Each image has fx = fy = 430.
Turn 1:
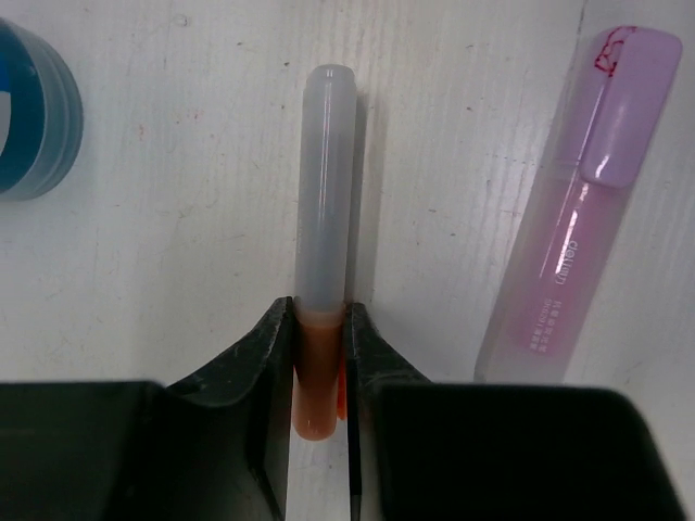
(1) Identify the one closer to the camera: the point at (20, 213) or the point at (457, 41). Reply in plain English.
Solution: The point at (457, 41).
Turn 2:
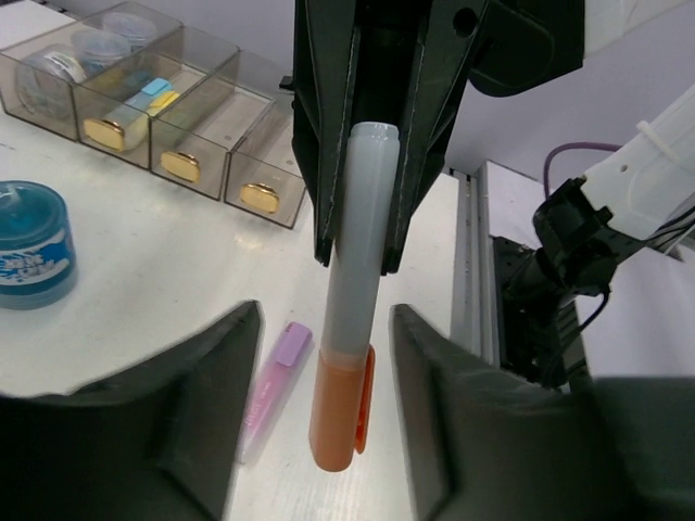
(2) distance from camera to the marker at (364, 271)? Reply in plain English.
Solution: The marker at (364, 271) sits about 13.1 centimetres away.
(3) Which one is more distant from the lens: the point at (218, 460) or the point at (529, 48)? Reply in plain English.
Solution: I'd go with the point at (529, 48).
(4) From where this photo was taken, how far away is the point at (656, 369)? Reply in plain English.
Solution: Around 49.5 centimetres.
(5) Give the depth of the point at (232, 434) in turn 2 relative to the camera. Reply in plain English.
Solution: Estimated at 11.7 centimetres.
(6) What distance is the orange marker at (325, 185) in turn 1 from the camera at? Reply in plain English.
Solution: Close to 13.0 centimetres.
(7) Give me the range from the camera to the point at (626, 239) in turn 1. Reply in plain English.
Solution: The point at (626, 239) in turn 1 sits about 13.8 centimetres away.
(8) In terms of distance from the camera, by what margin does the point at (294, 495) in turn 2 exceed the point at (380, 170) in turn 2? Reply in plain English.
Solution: Something like 15.9 centimetres.
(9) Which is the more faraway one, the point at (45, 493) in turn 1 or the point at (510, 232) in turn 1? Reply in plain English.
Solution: The point at (510, 232) in turn 1 is the more distant one.
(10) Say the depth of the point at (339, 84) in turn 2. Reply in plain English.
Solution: Approximately 13.2 centimetres.
